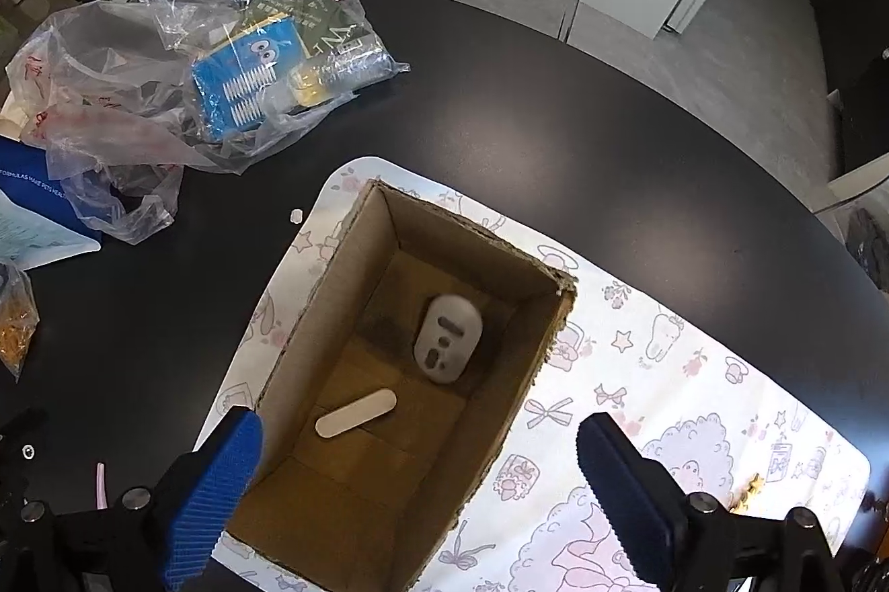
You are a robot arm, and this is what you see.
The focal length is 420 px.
<question>What's the actual width across the white oval remote located at column 451, row 330, in cm? Just the number.</question>
<answer>3.8</answer>
<question>Estimate the camera's range to the cardboard box located at column 350, row 512. (Unit: cm) Just the number.</question>
<answer>26.0</answer>
